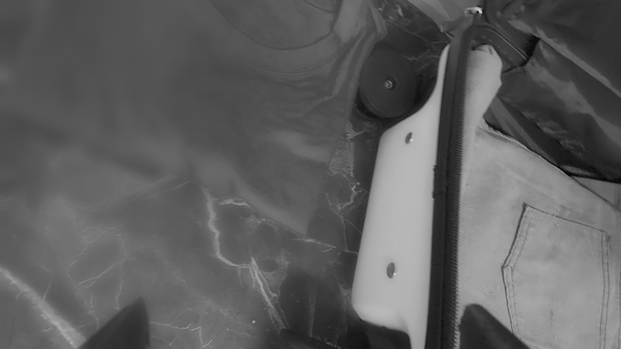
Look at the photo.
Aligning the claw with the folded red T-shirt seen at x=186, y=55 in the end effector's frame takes 9 cm left and 2 cm up.
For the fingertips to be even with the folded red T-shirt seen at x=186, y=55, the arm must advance 20 cm.
